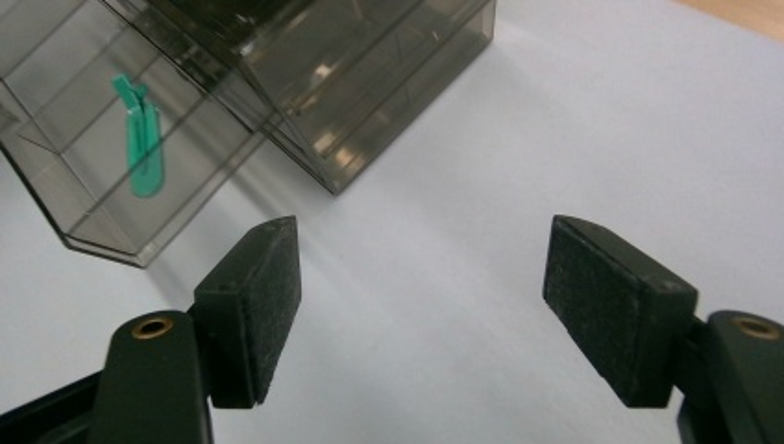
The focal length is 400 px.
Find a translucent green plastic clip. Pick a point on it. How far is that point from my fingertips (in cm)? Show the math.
Where the fingertips would meet: pixel (423, 245), depth ≈ 11.2 cm
Translucent green plastic clip: pixel (128, 91), depth ≈ 16.5 cm
Ahead = object depth - fingertip depth = 16.5 - 11.2 = 5.3 cm
Right of the fingertips ≈ -11.8 cm
Down from the fingertips ≈ -6.0 cm
Distance = sqrt(ahead^2 + right^2 + down^2) = sqrt(5.3^2 + (-11.8)^2 + (-6.0)^2) = 14.3 cm
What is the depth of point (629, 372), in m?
0.07
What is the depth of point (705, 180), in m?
0.19
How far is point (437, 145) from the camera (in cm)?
22.1
